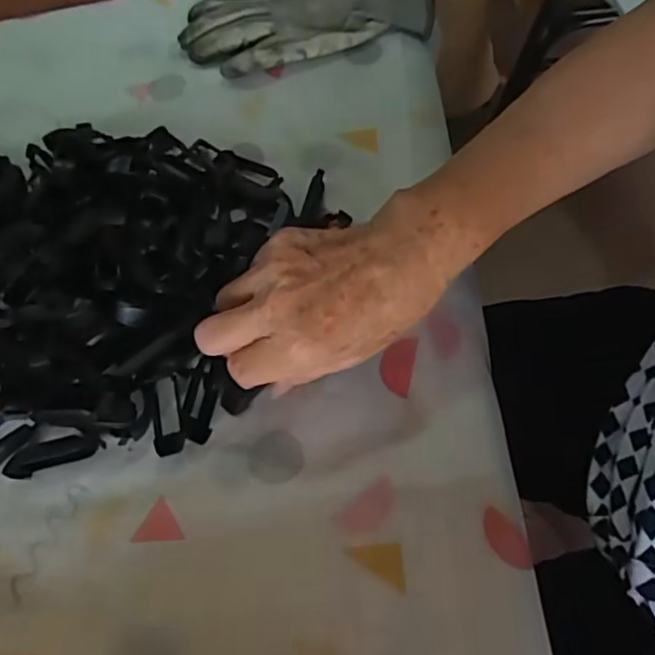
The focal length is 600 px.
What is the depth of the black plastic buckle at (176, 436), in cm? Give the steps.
Edges: (173, 377), (175, 454)
Physical size ≈ 4.6 cm
Size in pixels = √((175 − 173)² + (454 − 377)²) = 77 px
Depth = focal length × physical size ÷ size in pixels = 600 × 4.6 ÷ 77 = 35.8 cm
